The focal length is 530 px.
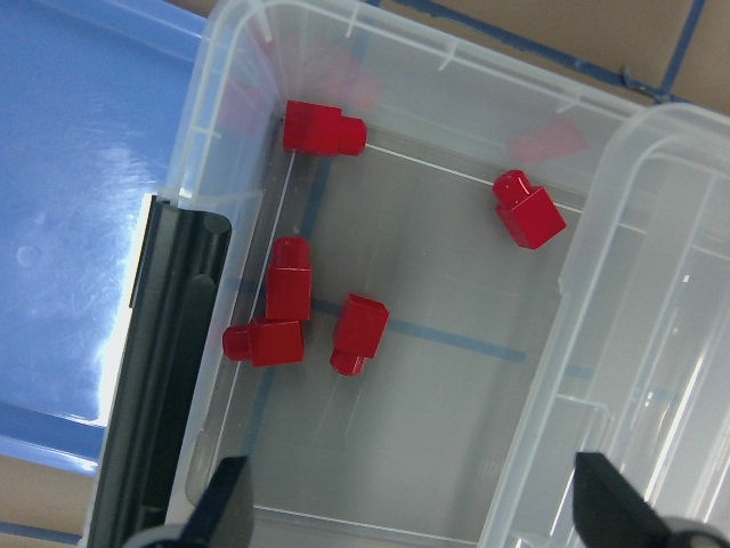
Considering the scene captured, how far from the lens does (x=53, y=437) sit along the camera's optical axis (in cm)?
39.2

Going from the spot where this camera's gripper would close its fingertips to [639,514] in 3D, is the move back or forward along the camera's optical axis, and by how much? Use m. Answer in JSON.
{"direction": "back", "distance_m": 0.048}

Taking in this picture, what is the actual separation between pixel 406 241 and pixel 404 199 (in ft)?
0.108

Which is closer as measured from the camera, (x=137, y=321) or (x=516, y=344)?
(x=137, y=321)

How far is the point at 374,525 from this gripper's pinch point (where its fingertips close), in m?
0.334

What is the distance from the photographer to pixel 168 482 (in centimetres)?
25.2

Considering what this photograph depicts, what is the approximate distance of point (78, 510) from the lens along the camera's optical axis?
41.8 centimetres

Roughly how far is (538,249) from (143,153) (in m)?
0.313

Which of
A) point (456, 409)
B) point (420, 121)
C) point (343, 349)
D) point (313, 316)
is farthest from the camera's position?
point (456, 409)

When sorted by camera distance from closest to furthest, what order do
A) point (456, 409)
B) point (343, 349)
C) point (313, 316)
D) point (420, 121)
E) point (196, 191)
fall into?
point (196, 191) → point (420, 121) → point (343, 349) → point (313, 316) → point (456, 409)

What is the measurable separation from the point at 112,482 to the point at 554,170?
32.8 centimetres

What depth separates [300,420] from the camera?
1.410 ft

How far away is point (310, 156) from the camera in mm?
395

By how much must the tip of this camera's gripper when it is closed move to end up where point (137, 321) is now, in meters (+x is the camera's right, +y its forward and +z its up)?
(-0.112, 0.068, 0.038)

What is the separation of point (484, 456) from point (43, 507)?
0.360 m

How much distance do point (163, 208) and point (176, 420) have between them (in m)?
0.098

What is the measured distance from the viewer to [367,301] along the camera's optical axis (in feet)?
1.325

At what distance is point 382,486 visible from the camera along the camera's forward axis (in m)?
0.450

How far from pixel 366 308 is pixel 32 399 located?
0.264 metres

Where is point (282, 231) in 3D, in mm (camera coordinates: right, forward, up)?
(-65, 403, 34)

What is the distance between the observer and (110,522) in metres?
0.241

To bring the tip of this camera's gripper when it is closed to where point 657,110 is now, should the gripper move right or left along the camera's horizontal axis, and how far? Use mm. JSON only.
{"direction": "right", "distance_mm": 118}

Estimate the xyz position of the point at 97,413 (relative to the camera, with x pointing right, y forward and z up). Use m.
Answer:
(-0.209, 0.409, -0.107)

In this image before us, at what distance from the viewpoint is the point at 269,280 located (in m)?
0.375

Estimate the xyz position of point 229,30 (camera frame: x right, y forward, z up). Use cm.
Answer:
(-5.7, 22.0, 10.2)

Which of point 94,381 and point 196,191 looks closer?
point 196,191

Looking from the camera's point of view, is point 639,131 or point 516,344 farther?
point 516,344
